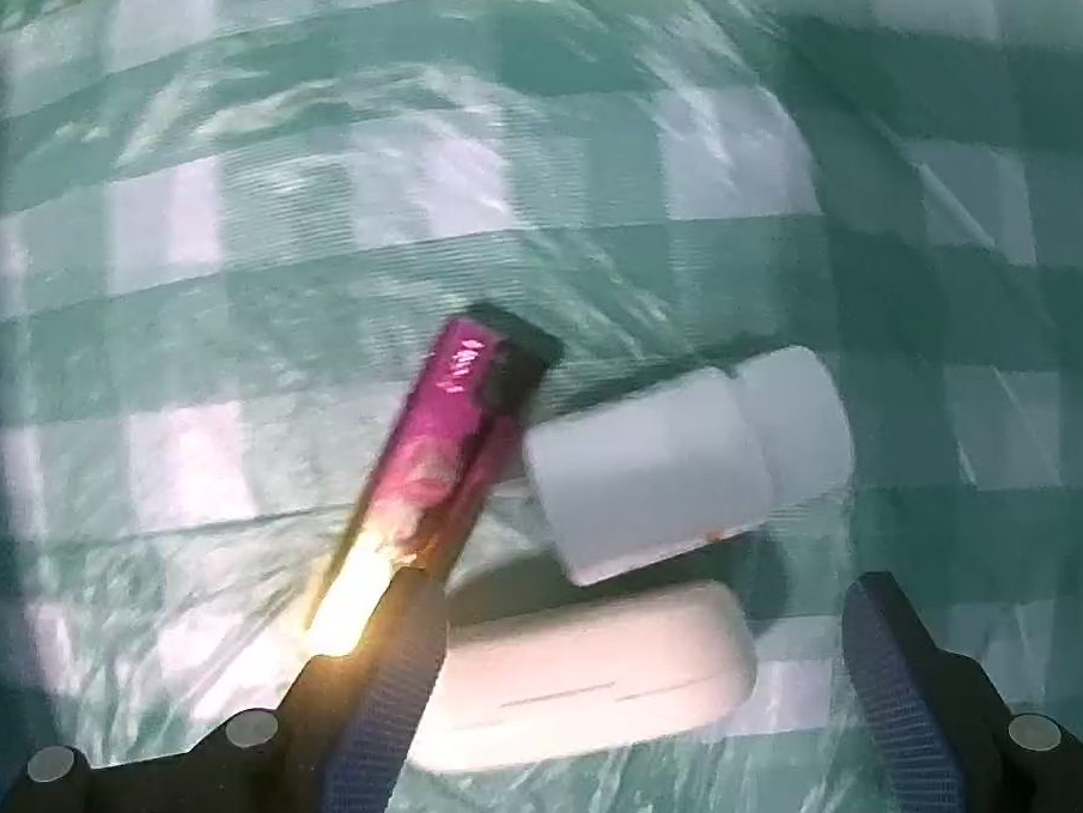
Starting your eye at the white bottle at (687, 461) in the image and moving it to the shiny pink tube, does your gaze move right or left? left
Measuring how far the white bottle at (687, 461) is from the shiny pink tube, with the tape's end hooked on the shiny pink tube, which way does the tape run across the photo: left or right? right
